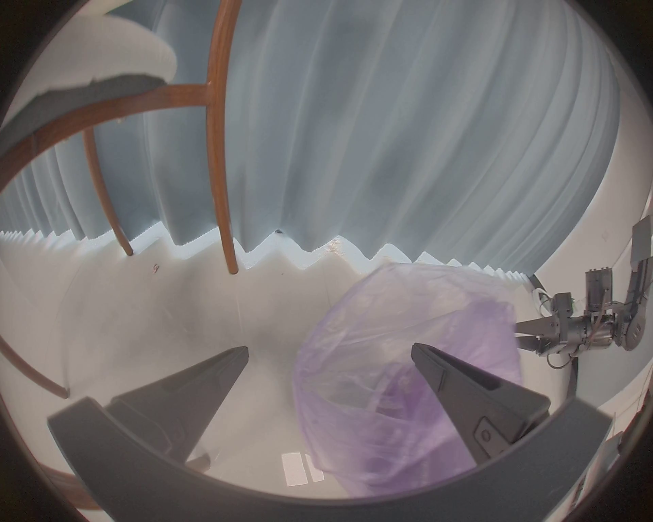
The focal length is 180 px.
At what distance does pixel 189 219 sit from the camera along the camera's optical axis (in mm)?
393

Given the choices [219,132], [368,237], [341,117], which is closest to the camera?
[219,132]

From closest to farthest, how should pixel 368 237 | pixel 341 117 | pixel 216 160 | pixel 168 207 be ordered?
1. pixel 216 160
2. pixel 341 117
3. pixel 168 207
4. pixel 368 237

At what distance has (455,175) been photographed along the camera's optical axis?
17.12 inches

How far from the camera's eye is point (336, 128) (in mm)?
297

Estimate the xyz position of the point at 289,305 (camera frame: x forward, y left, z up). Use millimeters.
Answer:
(447, 94, -115)

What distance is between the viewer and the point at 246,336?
0.357m

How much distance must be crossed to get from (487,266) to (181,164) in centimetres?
147.0

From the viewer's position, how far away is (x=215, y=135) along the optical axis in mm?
196

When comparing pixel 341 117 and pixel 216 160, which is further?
pixel 341 117

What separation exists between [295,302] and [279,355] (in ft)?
0.478

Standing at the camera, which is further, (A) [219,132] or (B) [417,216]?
(B) [417,216]

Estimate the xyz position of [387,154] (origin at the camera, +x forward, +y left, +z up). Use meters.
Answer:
(0.407, -0.161, 0.279)

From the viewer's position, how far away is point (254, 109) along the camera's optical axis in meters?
0.241

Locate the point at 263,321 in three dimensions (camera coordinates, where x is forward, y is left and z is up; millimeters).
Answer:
(396, 149, -144)

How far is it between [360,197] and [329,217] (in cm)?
12.3

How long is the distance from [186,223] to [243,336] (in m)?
0.332

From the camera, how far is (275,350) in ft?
1.169

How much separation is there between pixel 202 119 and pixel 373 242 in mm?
559

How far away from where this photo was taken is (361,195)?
0.510 meters

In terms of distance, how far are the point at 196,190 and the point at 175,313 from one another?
0.998ft

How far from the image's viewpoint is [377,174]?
1.476ft

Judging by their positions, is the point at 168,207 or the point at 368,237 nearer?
the point at 168,207
